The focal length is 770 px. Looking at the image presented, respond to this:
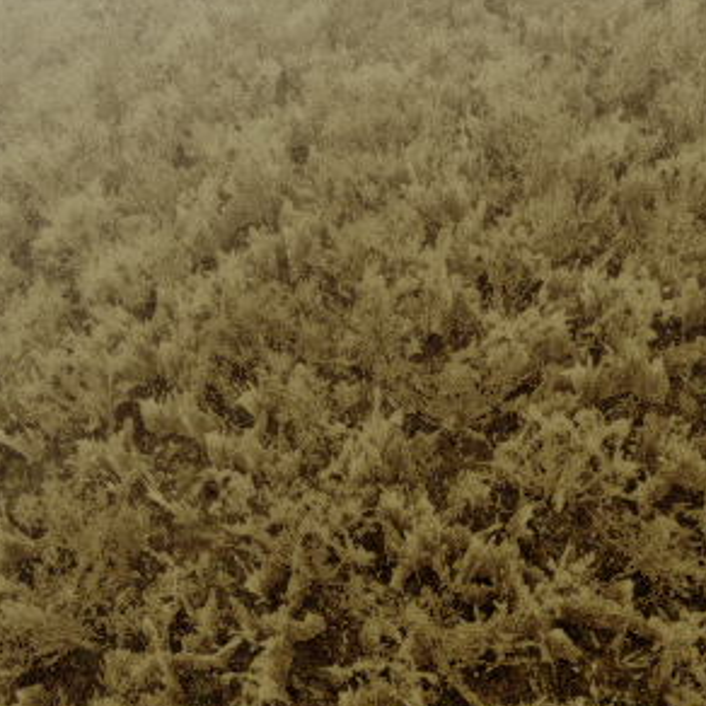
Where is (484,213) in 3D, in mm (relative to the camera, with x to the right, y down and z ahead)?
(835, -929, 5606)

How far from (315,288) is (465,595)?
7.60 ft

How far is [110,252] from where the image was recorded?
494 centimetres

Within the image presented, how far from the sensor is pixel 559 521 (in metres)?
4.13

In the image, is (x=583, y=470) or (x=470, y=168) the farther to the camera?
(x=470, y=168)

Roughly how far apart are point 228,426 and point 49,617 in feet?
5.12

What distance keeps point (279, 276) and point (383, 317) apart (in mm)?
1073

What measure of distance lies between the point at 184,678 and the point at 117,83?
17.4ft

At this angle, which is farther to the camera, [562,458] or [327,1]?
[327,1]

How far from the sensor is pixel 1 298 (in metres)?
5.33

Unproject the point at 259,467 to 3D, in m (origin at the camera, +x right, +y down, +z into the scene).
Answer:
(-0.57, 0.68, 4.46)

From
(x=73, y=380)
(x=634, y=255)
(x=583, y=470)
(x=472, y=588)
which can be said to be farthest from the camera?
(x=634, y=255)

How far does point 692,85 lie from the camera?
5619 mm

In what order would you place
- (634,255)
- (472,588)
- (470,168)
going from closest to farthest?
1. (472,588)
2. (634,255)
3. (470,168)

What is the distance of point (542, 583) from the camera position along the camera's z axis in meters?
3.55

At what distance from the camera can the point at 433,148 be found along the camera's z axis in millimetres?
5977

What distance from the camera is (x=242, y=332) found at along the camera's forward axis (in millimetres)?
4869

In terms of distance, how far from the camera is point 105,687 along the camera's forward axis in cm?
371

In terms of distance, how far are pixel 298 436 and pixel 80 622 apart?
1569 mm

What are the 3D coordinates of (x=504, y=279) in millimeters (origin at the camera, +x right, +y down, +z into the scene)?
(842, -420, 4878)

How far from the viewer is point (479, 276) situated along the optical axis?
5267 millimetres

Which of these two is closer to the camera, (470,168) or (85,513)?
(85,513)

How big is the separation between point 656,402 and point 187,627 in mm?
2789
